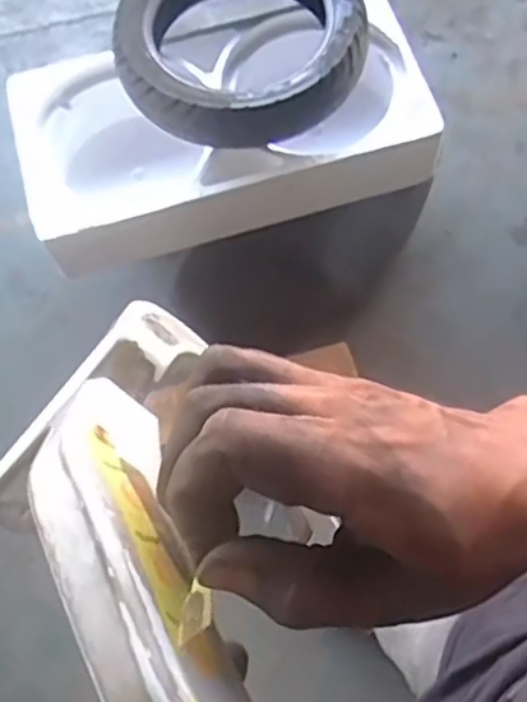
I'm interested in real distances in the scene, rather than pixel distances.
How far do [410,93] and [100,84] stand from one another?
1.808 feet

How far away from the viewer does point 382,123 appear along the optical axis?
1.464 meters

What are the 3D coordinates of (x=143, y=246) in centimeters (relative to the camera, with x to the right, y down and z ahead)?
(-20.8, -18.1, 137.1)

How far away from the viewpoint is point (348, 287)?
1.552m

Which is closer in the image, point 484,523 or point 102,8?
point 484,523

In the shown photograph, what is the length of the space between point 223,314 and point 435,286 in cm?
44.3

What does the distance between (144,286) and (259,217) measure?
241 mm

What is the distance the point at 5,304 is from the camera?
5.686 feet

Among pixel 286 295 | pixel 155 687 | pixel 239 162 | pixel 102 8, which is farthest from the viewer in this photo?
pixel 102 8

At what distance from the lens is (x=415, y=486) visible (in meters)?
0.208

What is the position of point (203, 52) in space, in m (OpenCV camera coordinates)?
(-0.107, -0.537, 1.427)

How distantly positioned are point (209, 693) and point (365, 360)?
1.371 meters

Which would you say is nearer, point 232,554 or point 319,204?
point 232,554

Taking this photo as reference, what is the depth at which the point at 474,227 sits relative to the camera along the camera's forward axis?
163.3cm

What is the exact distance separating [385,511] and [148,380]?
0.671 feet

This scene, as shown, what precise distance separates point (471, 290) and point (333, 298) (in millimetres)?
303

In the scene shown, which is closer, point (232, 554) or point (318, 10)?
point (232, 554)

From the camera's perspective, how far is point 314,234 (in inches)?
57.32

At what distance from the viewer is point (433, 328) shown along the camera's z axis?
1573mm

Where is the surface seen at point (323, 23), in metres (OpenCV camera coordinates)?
(0.106, -0.572, 1.378)

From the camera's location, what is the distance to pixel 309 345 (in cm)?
157.3

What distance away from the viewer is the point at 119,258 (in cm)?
137.3

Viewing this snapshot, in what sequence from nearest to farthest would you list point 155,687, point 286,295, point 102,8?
1. point 155,687
2. point 286,295
3. point 102,8
